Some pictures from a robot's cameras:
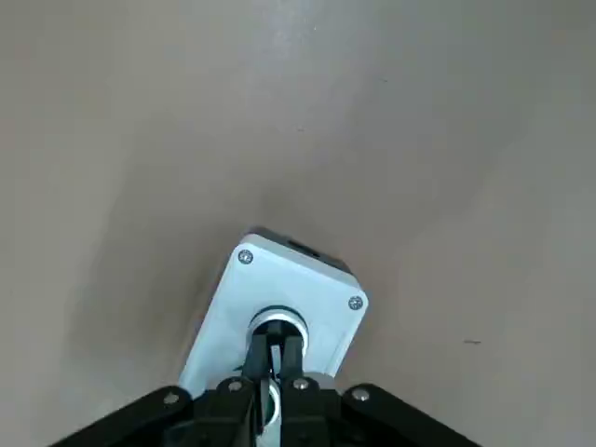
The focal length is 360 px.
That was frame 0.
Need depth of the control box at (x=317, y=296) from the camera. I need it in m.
0.171
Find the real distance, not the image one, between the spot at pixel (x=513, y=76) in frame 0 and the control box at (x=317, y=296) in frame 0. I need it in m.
0.188
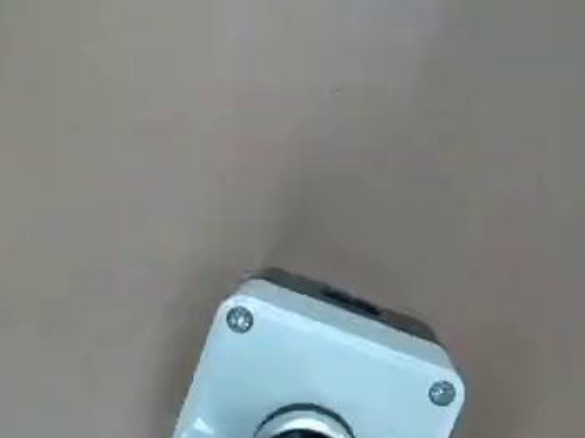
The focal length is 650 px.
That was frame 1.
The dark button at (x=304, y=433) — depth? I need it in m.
0.160
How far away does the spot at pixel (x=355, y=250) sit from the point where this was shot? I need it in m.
0.231
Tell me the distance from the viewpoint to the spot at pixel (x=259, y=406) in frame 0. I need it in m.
0.119
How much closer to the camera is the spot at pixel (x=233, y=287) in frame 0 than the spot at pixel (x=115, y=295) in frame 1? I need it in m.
0.068
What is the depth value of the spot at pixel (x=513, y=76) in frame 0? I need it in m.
0.225
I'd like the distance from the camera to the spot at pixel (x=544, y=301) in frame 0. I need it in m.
0.242
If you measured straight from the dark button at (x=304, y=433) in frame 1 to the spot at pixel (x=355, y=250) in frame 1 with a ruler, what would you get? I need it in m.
0.085
